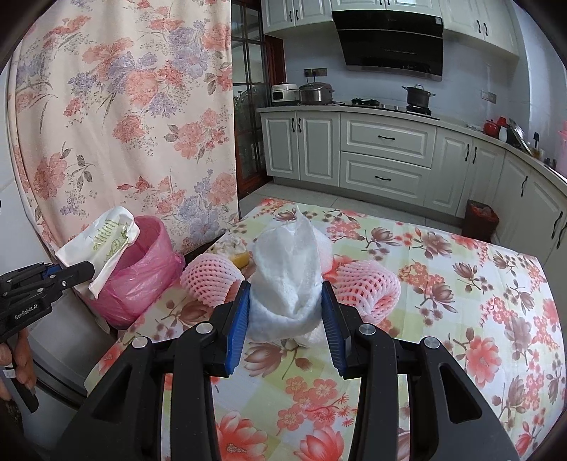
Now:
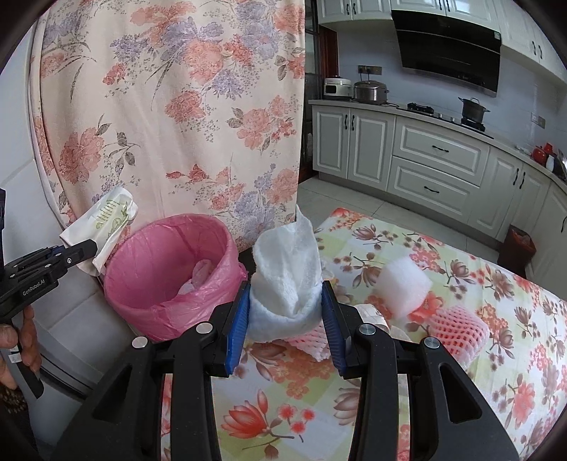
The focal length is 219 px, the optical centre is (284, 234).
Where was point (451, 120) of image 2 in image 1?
[395, 108]
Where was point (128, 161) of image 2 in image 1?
[86, 178]
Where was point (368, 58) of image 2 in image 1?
[313, 61]
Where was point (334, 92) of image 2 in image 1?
[281, 98]
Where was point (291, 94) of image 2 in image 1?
[221, 105]
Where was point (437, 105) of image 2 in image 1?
[383, 97]
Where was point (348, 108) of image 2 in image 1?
[293, 111]
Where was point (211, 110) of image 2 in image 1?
[150, 129]
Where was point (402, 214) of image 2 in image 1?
[356, 206]
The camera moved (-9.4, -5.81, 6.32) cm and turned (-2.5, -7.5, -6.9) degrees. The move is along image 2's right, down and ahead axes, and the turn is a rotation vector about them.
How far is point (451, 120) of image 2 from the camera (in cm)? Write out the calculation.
Match in image 1: (395, 108)
Lens distortion: too large to triangulate
Depth by eye ≈ 104.4 cm
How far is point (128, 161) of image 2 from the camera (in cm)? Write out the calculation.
Match in image 1: (86, 178)
Lens distortion: too large to triangulate
Depth by eye ≈ 32.9 cm
